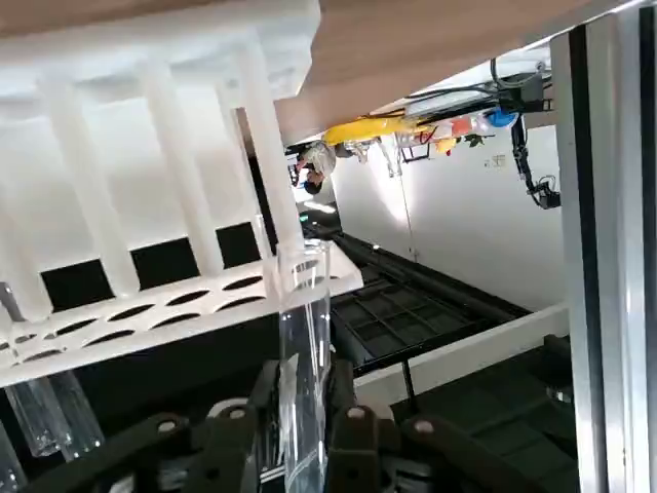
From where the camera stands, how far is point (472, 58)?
11.26 inches

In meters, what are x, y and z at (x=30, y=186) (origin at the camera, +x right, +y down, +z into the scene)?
(-0.120, -0.026, 0.158)

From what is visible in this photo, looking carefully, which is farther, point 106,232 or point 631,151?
point 631,151

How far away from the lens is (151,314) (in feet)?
0.576

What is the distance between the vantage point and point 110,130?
158 mm

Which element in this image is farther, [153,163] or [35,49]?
[153,163]

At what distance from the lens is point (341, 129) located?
76.6 centimetres

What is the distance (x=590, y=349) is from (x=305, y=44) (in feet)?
0.796

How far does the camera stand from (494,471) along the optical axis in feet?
0.277

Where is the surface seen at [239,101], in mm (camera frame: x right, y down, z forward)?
(-43, -72, 189)

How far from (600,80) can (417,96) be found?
0.327 m

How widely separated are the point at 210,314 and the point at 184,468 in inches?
2.97

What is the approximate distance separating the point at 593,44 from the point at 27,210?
0.273 metres

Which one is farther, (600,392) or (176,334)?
(600,392)

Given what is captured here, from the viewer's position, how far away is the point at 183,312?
17.1 centimetres

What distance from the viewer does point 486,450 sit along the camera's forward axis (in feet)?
0.307

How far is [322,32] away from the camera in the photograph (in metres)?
0.153
